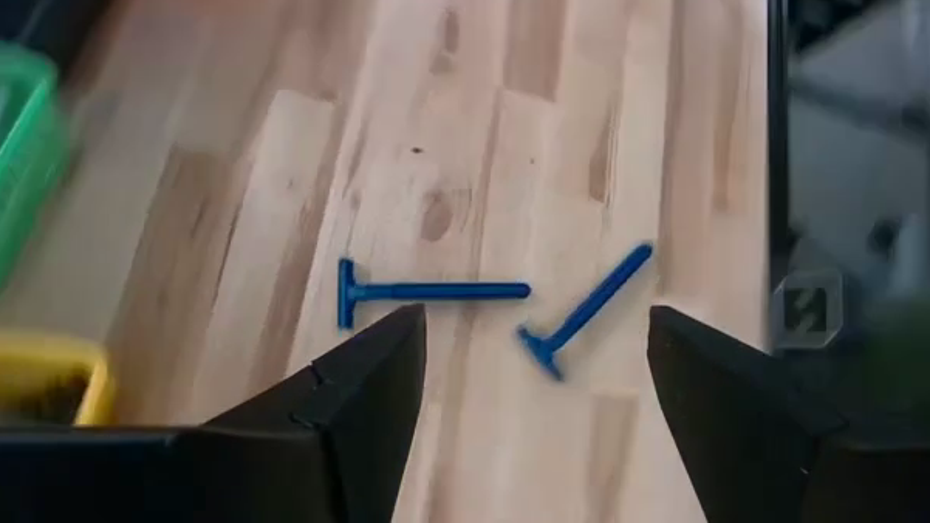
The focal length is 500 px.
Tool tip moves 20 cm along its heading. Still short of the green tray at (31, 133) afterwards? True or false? false
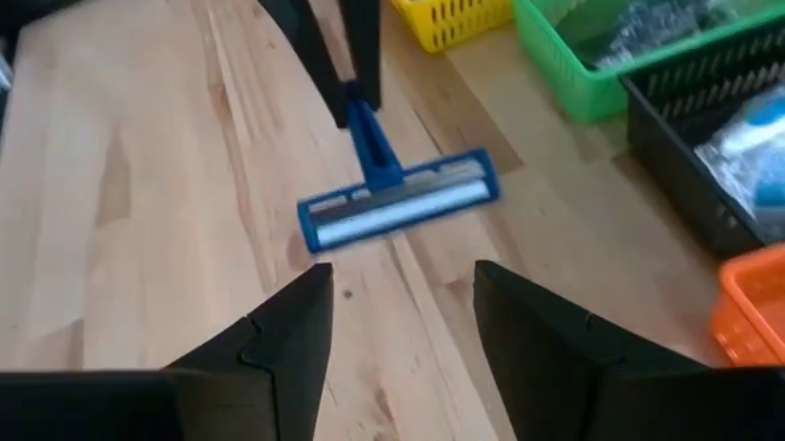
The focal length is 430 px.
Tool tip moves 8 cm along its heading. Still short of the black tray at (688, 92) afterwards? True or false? true
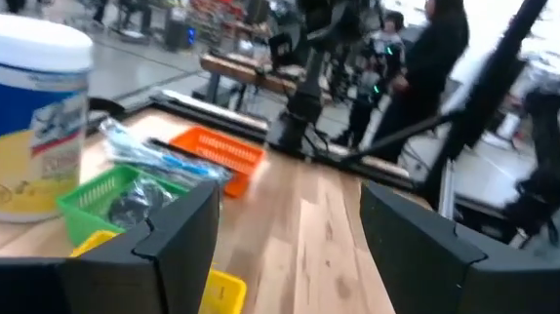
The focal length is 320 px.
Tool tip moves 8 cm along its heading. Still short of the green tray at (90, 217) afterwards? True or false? true
